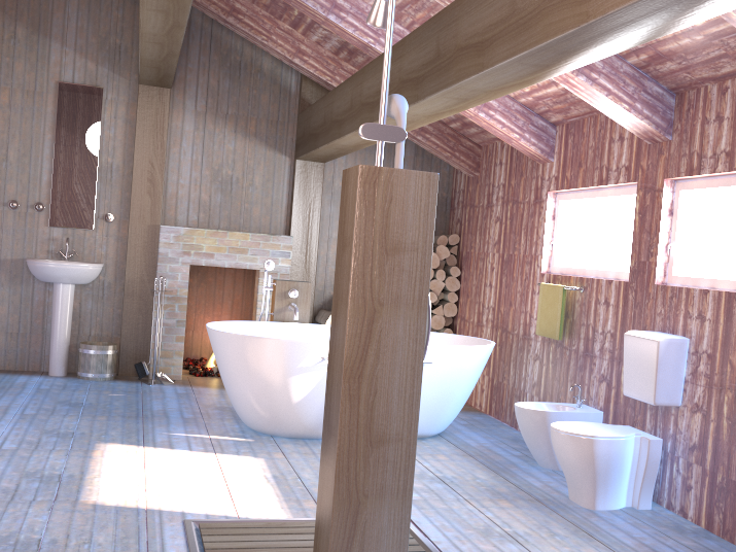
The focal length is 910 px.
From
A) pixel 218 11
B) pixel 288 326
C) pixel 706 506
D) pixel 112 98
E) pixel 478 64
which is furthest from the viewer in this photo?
pixel 112 98

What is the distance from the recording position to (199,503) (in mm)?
4246

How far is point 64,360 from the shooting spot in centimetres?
762

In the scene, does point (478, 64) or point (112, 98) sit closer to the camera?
point (478, 64)

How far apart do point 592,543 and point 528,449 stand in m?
1.96

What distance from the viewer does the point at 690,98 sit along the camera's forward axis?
15.6 ft

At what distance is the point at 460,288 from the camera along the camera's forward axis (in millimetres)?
8160

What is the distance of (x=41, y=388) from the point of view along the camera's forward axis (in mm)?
6971

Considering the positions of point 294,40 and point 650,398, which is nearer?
point 650,398

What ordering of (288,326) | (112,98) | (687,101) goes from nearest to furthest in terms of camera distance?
(687,101)
(288,326)
(112,98)

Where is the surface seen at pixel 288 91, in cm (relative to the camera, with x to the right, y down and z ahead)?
(-70, -164, 820)

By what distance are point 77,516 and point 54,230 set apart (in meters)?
4.33

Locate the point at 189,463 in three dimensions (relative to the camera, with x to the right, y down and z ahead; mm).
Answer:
(-956, 1012, 4973)

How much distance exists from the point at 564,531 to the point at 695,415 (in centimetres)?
94

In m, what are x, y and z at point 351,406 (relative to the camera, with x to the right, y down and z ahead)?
(-0.05, 0.40, 2.82)

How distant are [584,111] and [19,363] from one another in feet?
16.5

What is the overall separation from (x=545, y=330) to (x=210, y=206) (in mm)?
3387

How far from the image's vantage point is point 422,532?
402cm

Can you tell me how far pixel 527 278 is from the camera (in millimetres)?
6698

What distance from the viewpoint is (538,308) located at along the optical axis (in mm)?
6222

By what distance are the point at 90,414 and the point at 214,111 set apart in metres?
3.07

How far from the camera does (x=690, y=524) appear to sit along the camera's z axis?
441 centimetres

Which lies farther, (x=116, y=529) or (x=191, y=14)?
(x=191, y=14)
